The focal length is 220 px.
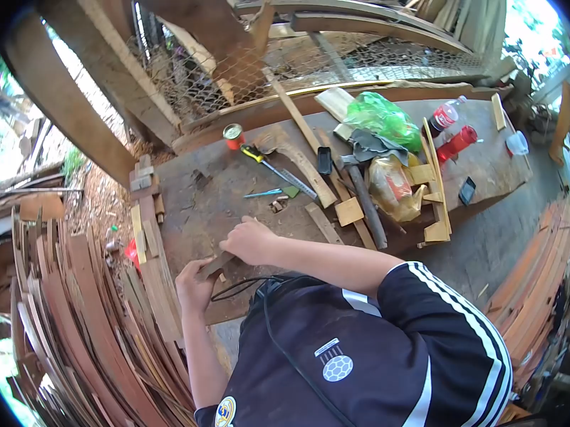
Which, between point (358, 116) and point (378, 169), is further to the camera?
point (358, 116)

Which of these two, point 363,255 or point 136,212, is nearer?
point 363,255

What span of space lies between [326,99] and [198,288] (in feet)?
2.85

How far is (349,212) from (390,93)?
79.3 cm

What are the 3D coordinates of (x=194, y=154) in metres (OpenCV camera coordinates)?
(-0.377, -0.249, 0.841)

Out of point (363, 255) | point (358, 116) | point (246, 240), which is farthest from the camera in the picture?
point (358, 116)

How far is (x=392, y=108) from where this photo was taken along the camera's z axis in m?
0.80

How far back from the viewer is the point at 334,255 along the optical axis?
1.230 feet

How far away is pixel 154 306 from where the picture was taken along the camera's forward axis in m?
0.62

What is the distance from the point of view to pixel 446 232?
2.271 ft

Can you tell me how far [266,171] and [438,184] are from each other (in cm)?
71.3

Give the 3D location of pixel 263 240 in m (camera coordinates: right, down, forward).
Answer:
(-0.041, 0.051, 0.413)

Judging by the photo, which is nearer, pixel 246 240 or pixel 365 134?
pixel 246 240

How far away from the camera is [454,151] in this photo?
0.74 meters

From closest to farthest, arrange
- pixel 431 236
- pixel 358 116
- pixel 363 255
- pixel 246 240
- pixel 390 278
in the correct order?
1. pixel 390 278
2. pixel 363 255
3. pixel 246 240
4. pixel 431 236
5. pixel 358 116

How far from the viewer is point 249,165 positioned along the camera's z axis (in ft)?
2.71

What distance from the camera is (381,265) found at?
346mm

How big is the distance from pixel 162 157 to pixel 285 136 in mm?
1108

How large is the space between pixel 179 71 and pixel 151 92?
0.56m

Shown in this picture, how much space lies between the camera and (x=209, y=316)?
0.72 meters

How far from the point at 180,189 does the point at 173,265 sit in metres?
0.30

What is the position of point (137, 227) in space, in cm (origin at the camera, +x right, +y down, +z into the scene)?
(-58.2, 5.1, 71.8)

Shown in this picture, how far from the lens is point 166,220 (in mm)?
785
